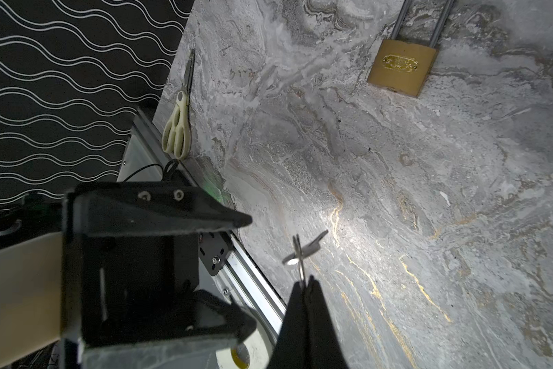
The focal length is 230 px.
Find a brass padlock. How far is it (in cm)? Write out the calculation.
Pixel: (403, 62)
Edge pixels: (396, 19), (438, 37)
Size in the image = sqrt((438 - 396)^2 + (37 - 19)^2) = 46 px
True size ≈ 4.7 cm
Depth = focal length * true size / size in the image = 230 * 4.7 / 46 = 23.5 cm
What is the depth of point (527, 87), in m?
0.199
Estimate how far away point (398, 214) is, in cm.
25.1
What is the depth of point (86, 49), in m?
0.417
